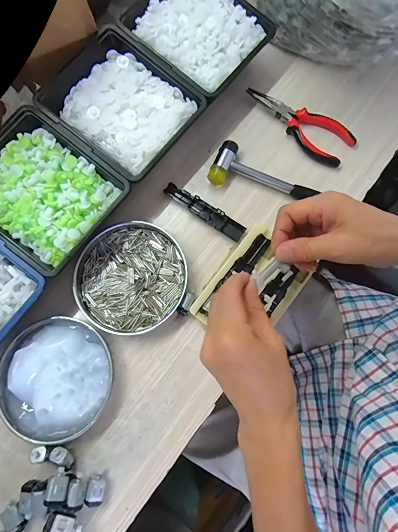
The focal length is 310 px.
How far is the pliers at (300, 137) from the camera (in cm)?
42.7
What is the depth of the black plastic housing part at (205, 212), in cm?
40.6
